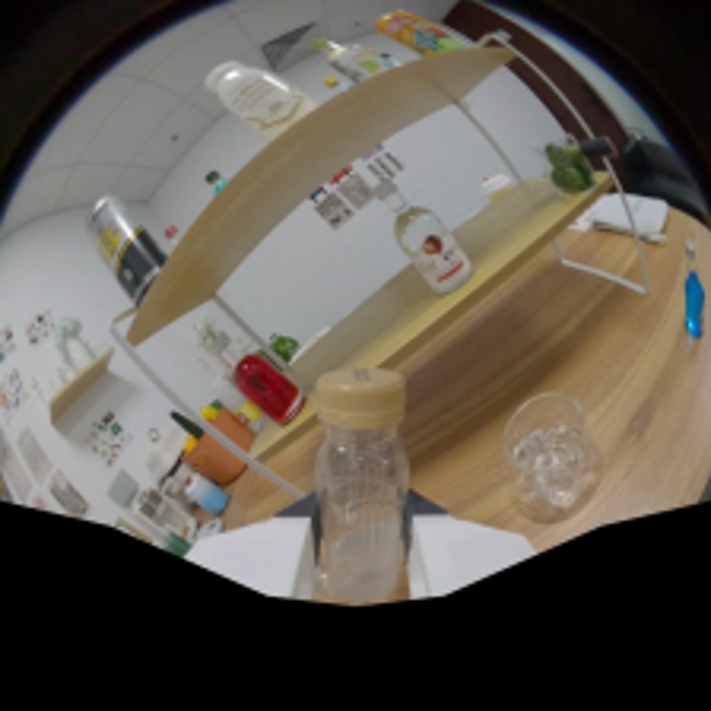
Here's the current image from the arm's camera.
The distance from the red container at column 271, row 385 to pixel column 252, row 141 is eighty-seven inches.
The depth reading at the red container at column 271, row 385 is nine inches.
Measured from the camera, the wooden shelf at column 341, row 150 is nine inches away.
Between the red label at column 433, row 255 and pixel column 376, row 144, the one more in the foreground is the red label at column 433, row 255.
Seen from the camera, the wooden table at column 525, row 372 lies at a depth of eleven inches.
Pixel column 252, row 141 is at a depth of fifty-nine inches.
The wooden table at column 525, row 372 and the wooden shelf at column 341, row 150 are thirteen inches apart.
